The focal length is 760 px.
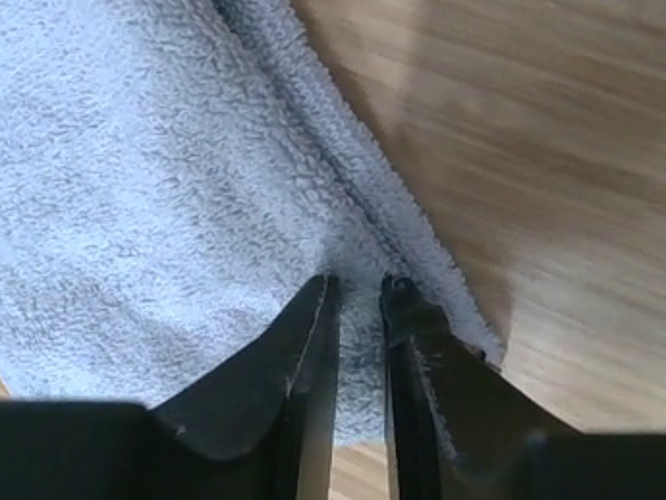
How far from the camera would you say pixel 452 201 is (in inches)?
5.37

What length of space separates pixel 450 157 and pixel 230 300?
58 mm

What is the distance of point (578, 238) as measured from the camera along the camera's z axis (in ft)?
0.422

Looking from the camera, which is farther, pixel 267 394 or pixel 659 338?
pixel 659 338

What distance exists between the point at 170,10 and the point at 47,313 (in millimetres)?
93

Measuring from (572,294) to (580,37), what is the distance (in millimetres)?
49

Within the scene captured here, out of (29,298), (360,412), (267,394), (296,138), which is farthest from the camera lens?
(29,298)

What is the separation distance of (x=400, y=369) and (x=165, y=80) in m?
0.066

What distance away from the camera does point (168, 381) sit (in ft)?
0.603

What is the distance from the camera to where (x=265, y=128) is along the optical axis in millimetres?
131

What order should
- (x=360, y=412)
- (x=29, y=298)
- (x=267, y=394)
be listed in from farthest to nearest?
(x=29, y=298), (x=360, y=412), (x=267, y=394)

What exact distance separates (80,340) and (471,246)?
0.331 ft

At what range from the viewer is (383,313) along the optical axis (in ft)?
0.425

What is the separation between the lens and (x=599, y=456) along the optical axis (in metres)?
0.033

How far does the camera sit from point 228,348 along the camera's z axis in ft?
0.563

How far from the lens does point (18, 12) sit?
0.147 metres

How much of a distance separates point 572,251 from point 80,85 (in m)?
0.099

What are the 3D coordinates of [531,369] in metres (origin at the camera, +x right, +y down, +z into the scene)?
(0.040, 0.024, 0.153)

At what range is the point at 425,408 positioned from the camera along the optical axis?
0.273ft

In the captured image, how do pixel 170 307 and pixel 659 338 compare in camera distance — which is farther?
pixel 170 307

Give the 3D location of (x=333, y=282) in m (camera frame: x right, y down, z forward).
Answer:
(0.000, 0.006, 0.136)

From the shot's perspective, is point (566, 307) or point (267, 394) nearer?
point (267, 394)

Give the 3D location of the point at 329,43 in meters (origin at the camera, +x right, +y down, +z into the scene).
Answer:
(-0.001, -0.036, 0.128)
